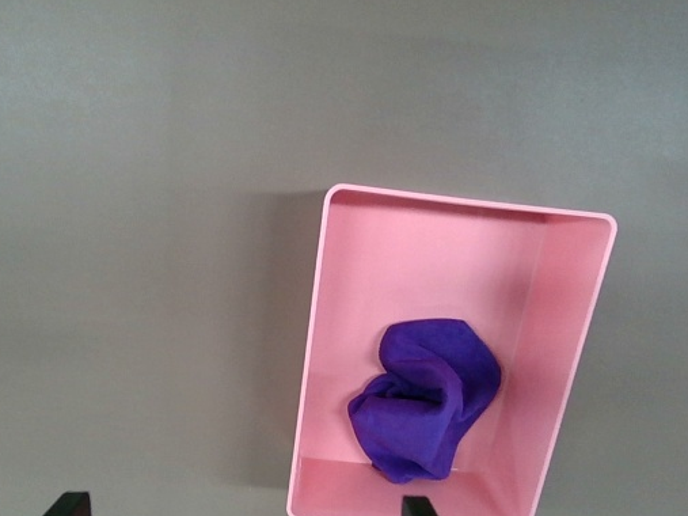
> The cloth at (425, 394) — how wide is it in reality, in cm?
About 12.3 cm, judging by the image.
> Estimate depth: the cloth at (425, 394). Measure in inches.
It's about 21.5 in away.
